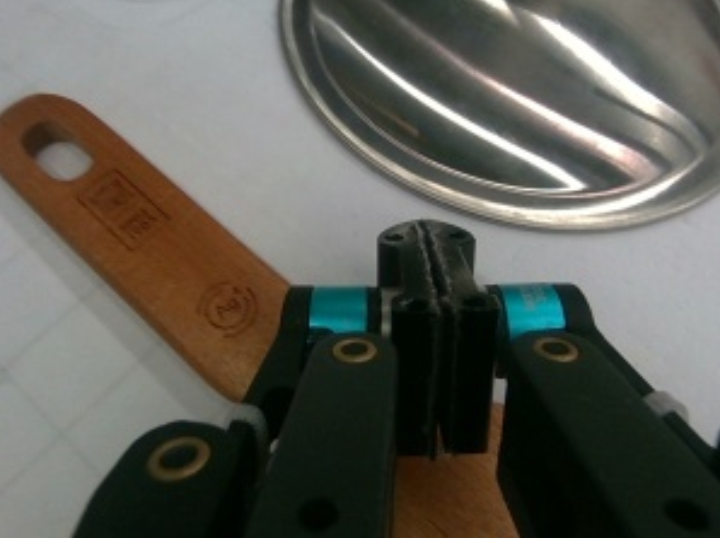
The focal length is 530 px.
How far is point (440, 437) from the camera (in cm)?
7.7
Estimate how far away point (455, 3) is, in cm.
15.5
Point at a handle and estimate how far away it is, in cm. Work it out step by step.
Position in the image: (187, 276)
Opposite edges: (101, 275), (183, 193)
Size in the image = √((183 − 101)² + (275 − 193)²) = 116 px
Physical size ≈ 2.4 cm
Depth = focal length × physical size / size in the image = 530 × 2.4 / 116 = 11.0 cm
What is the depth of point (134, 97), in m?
0.138
